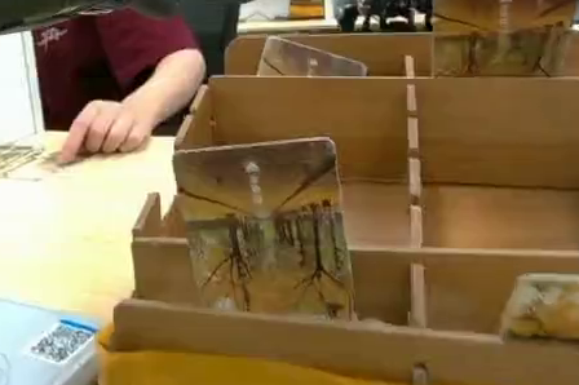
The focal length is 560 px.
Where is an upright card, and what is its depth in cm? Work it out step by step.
Location: (265, 228)
Opposite edges: (189, 242), (342, 226)
Span in the image = √((342 − 189)² + (242 − 226)²) = 154 px
Actual span ≈ 5.1 cm
Distance = focal length × actual span ÷ span in the image = 560 × 5.1 ÷ 154 = 18.5 cm
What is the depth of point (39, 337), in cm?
22.6
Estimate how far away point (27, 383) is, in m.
0.200
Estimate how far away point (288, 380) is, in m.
0.161
